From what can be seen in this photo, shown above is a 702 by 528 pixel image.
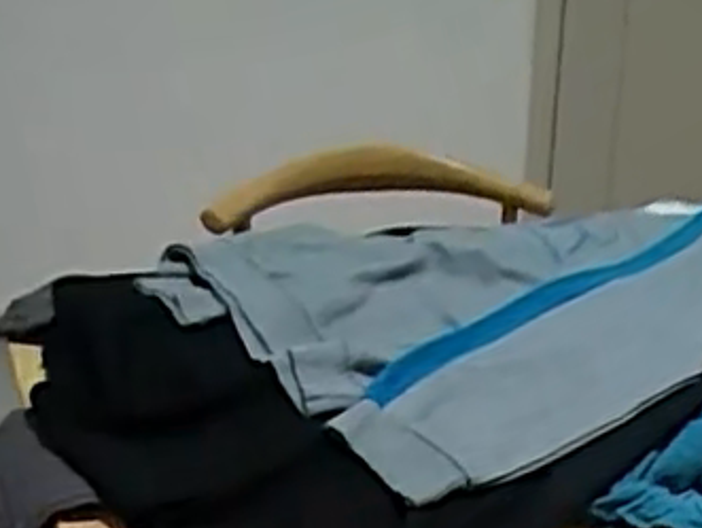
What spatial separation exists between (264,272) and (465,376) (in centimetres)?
20.2

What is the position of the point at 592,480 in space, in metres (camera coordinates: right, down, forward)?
(0.142, 0.128, 0.686)

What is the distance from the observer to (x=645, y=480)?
2.220 ft

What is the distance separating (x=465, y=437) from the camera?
0.73 meters

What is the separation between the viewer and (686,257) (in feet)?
2.97

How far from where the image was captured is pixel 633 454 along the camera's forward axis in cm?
69.1

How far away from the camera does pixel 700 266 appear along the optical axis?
88.2 centimetres

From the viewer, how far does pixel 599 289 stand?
85.7cm

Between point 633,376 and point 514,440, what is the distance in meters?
0.09

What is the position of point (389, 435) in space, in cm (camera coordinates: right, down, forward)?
(2.3, 10.3, 71.4)

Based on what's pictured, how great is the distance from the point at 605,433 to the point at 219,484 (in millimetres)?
232

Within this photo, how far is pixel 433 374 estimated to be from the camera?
76.6cm

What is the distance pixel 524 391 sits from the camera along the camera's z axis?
0.76m

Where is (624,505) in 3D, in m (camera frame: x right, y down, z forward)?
(0.155, 0.138, 0.659)

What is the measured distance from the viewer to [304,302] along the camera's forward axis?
0.88 meters

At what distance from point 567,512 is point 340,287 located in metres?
0.28

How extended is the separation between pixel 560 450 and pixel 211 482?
20.7cm
